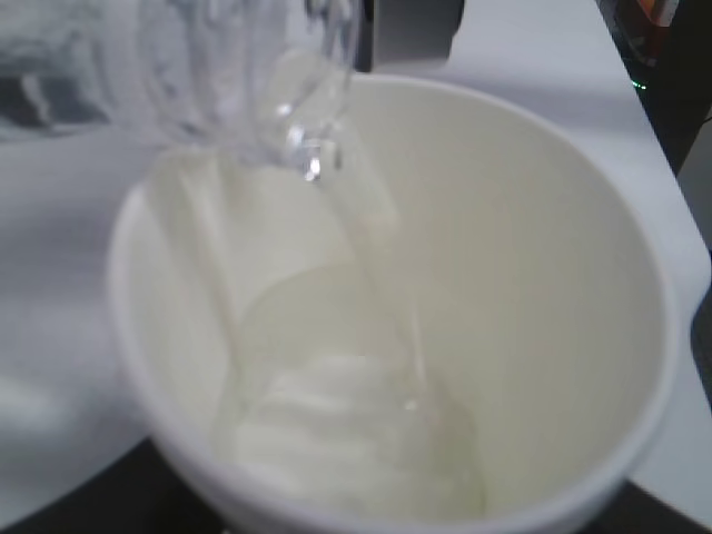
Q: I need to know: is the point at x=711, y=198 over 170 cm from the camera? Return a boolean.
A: False
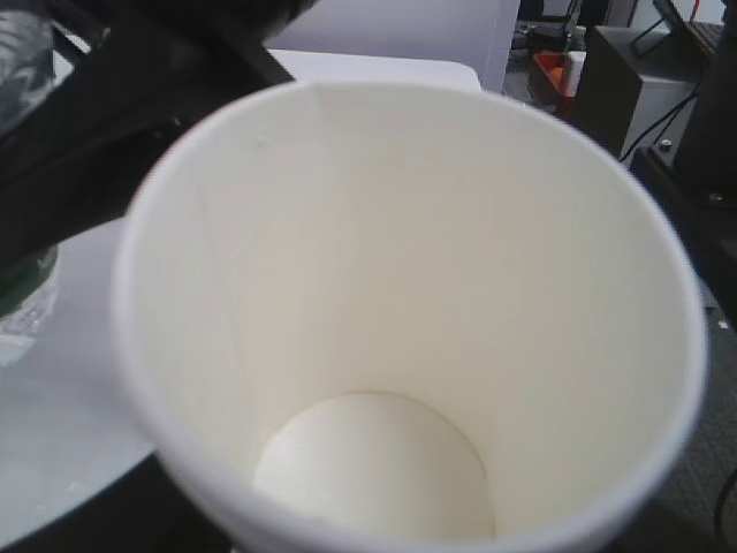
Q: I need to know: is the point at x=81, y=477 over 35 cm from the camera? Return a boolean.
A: False
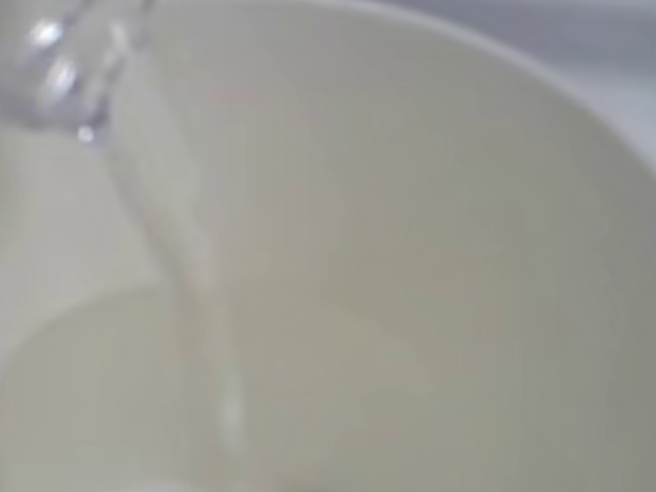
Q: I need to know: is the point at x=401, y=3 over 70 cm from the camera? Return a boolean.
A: False
